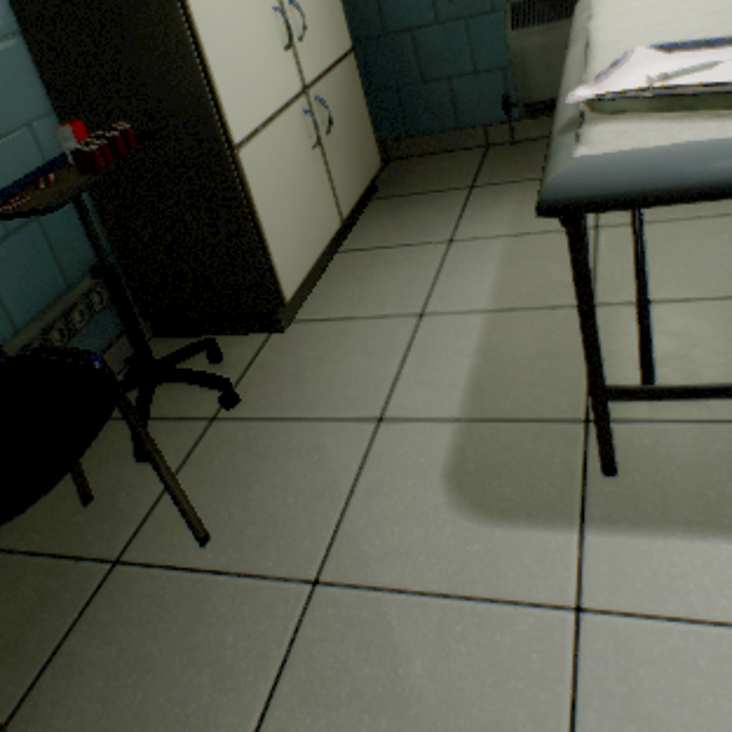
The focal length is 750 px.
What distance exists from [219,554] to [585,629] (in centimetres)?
77

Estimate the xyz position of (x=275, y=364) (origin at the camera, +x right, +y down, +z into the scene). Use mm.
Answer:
(-281, -17, 2305)

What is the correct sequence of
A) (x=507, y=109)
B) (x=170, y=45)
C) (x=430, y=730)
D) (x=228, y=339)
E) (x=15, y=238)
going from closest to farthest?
(x=430, y=730) < (x=170, y=45) < (x=15, y=238) < (x=228, y=339) < (x=507, y=109)

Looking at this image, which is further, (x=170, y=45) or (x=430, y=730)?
(x=170, y=45)

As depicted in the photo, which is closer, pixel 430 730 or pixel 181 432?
pixel 430 730

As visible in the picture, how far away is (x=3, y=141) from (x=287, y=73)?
936 mm

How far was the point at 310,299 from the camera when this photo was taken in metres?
2.61

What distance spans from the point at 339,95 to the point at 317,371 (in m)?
1.24

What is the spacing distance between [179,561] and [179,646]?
0.22m

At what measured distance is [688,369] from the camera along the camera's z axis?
6.08 feet

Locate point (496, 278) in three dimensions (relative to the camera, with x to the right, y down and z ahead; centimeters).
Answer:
(41, -30, 243)

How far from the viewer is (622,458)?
1670mm

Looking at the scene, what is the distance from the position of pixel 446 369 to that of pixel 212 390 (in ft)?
2.33

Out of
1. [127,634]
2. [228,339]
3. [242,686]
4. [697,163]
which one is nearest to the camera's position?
[697,163]

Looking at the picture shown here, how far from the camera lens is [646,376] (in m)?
1.53

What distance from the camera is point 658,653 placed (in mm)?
1315

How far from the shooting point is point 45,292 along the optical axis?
219 cm

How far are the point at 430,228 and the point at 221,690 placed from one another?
1873 mm

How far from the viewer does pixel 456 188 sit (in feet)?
10.3

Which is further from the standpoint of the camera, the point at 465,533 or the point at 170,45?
the point at 170,45

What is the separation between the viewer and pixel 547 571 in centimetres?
149

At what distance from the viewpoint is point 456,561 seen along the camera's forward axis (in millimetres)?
1550

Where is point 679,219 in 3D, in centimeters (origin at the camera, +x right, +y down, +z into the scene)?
(101, -49, 246)
